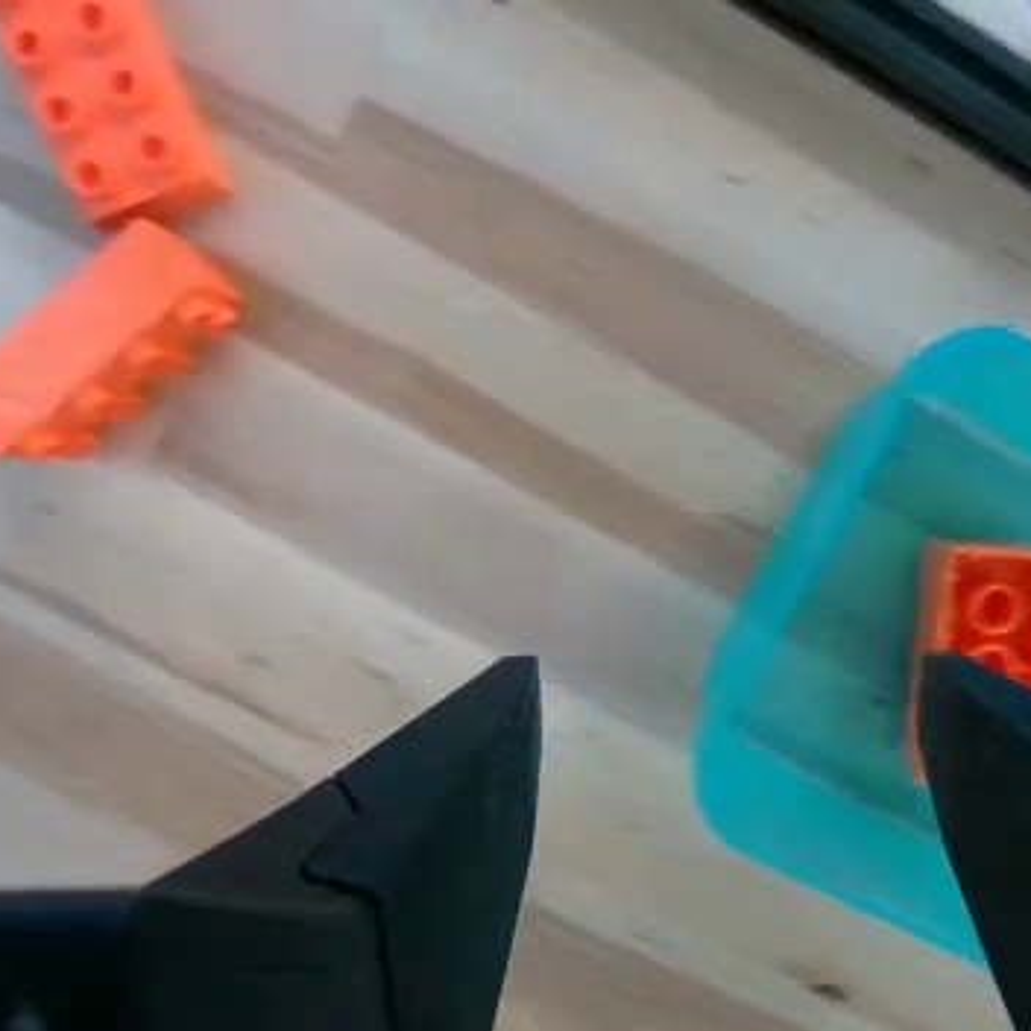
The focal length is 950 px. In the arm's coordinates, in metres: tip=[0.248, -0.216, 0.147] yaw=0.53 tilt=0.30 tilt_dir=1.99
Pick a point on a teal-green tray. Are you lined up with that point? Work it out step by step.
Teal-green tray: at (780, 686)
Where the gripper would land: (669, 560)
Error right in the picture ≈ 0.032 m
Error up in the picture ≈ -0.036 m
Picture right, in the arm's axes = (cos(yaw), sin(yaw)) = (cos(0.53), sin(0.53)) = (0.863, 0.506)
Picture up, in the arm's axes = (-sin(yaw), cos(yaw)) = (-0.506, 0.863)
Move = error right × picture right + error up × picture up = 0.032 × (0.863, 0.506) + (-0.036) × (-0.506, 0.863) = (0.046, -0.015) m
Target = tip + move = (0.248, -0.216) + (0.046, -0.015) = (0.294, -0.231) m
Distance to move = √(0.046² + (-0.015)²) = 0.048 m
Lined up (within 0.02 m)? 0.048 ≥ 0.02, so no
